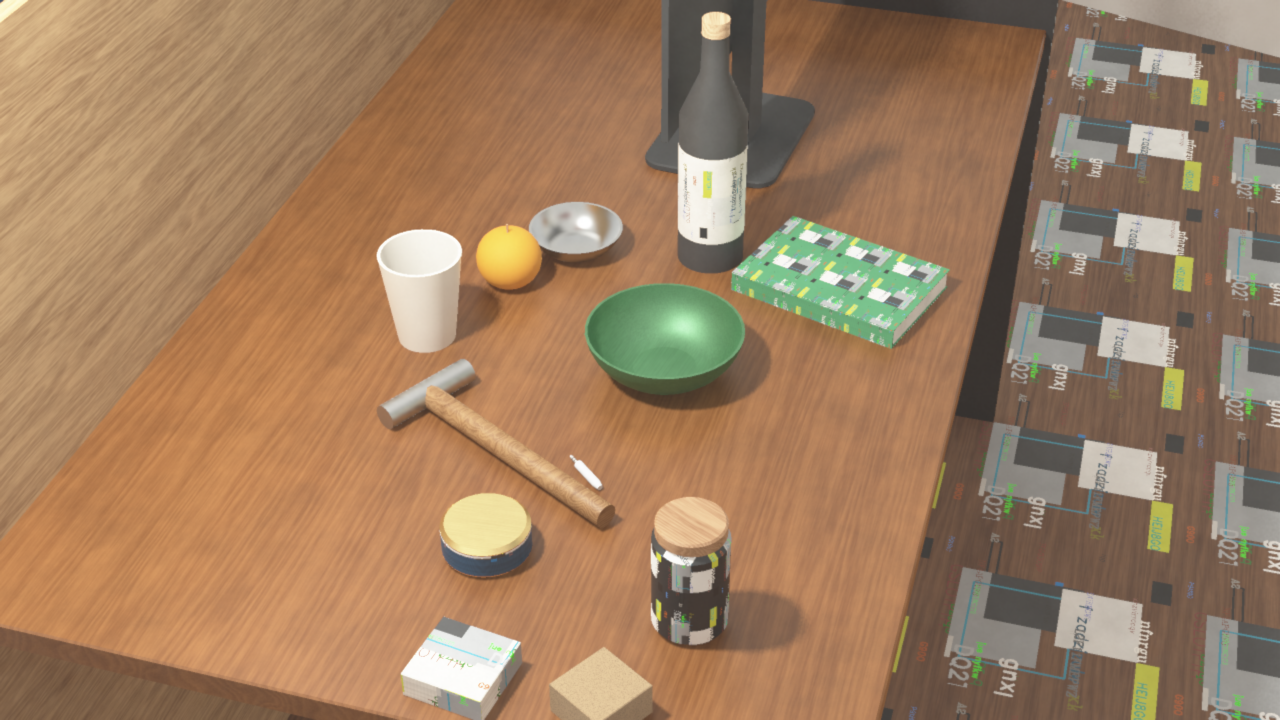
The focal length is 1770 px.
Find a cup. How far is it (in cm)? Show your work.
Location: (422, 296)
Opposite edges: (413, 231), (444, 347)
Span in the image = sqrt((444 - 413)^2 + (347 - 231)^2) = 120 px
Actual span ≈ 13.0 cm
Distance = focal length * actual span / span in the image = 1770 * 13.0 / 120 = 191.8 cm
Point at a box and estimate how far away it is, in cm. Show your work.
Location: (601, 691)
Opposite edges: (550, 683), (649, 683)
Span in the image = 649 - 550 = 99 px
Actual span ≈ 8.3 cm
Distance = focal length * actual span / span in the image = 1770 * 8.3 / 99 = 148.4 cm
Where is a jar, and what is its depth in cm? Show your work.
Location: (690, 570)
Opposite edges: (691, 497), (691, 644)
Span in the image = 644 - 497 = 147 px
Actual span ≈ 13.2 cm
Distance = focal length * actual span / span in the image = 1770 * 13.2 / 147 = 158.9 cm
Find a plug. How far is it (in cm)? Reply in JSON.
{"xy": [587, 473], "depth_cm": 173.3}
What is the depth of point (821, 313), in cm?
193.5
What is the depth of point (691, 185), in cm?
195.6
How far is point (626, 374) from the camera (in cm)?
178.9
